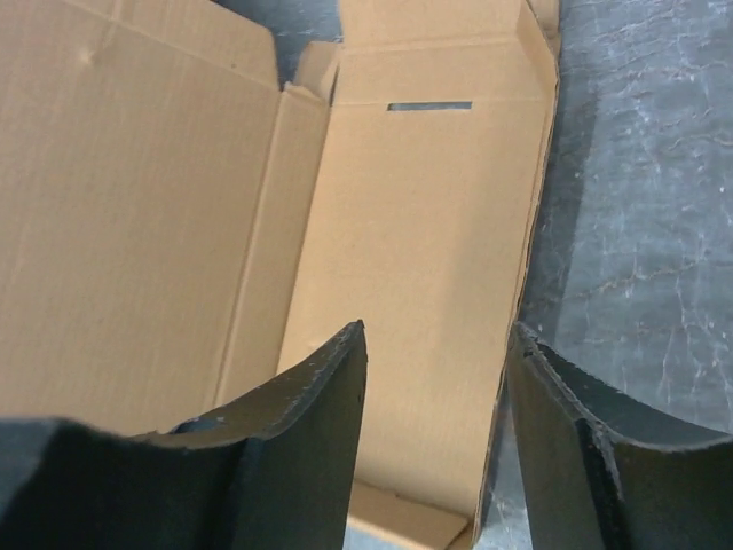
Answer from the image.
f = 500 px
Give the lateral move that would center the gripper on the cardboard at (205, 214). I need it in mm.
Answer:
109 mm left
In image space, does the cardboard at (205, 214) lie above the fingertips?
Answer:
yes
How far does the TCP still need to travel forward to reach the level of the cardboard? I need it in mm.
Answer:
~87 mm
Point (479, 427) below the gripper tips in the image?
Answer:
yes
